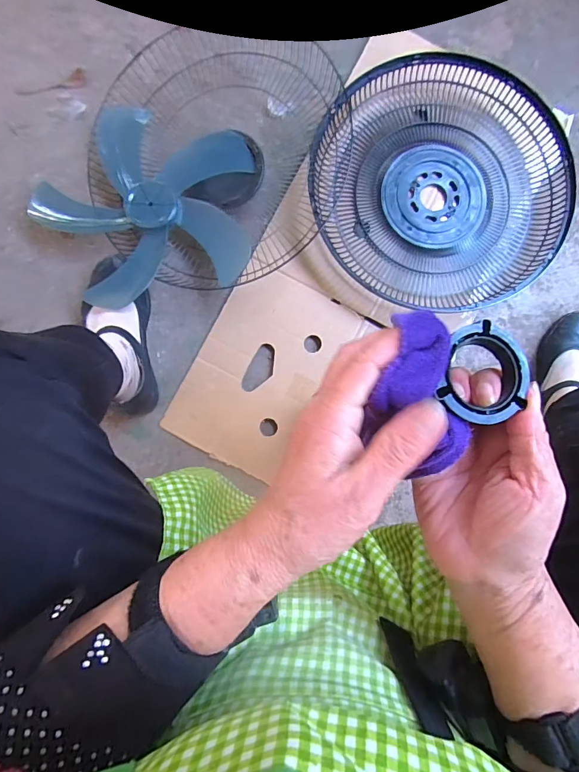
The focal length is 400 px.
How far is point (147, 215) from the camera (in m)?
0.59
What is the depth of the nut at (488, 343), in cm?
21.3
